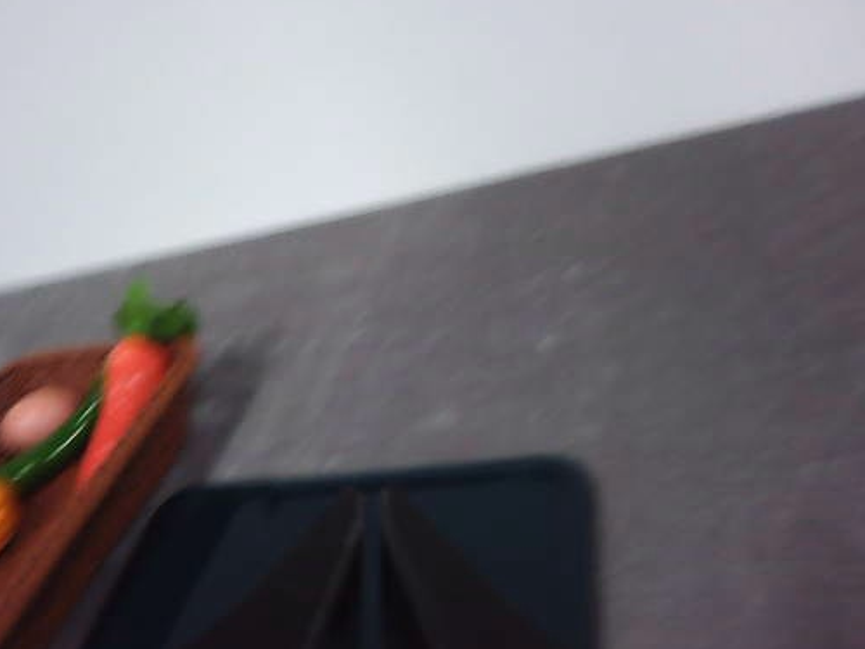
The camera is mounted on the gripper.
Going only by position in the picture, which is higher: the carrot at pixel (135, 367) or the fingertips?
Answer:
the carrot at pixel (135, 367)
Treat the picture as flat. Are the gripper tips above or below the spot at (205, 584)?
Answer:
above
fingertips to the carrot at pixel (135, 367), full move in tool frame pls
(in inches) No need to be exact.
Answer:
left by 6 inches, down by 5 inches, forward by 14 inches
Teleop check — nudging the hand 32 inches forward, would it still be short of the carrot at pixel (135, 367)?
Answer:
no
